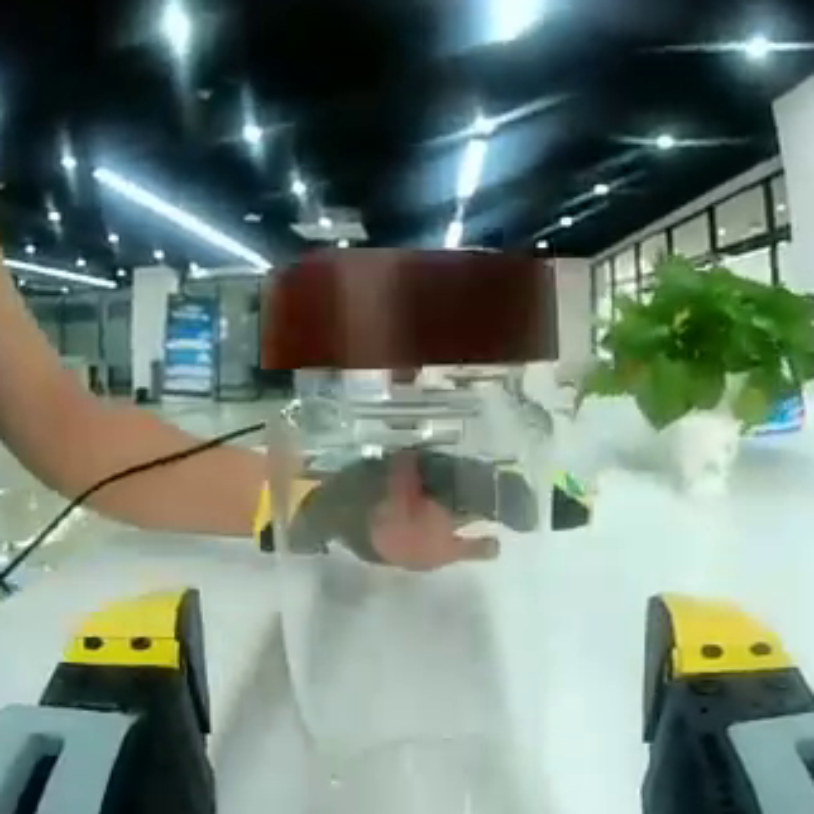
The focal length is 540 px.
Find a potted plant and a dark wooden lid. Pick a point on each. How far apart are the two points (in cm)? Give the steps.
Potted plant: pixel (716, 342), depth ≈ 59.1 cm
Dark wooden lid: pixel (367, 309), depth ≈ 10.6 cm
Gap in the image plane ≈ 34.6 cm
Depth gap = 59.1 - 10.6 = 48.5 cm
Total distance = sqrt(gap in the image plane^2 + depth gap^2) = sqrt(34.6^2 + 48.5^2) = 59.6 cm
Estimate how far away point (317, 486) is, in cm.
11.5
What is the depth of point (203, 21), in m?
2.38
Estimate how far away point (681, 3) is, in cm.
232.2
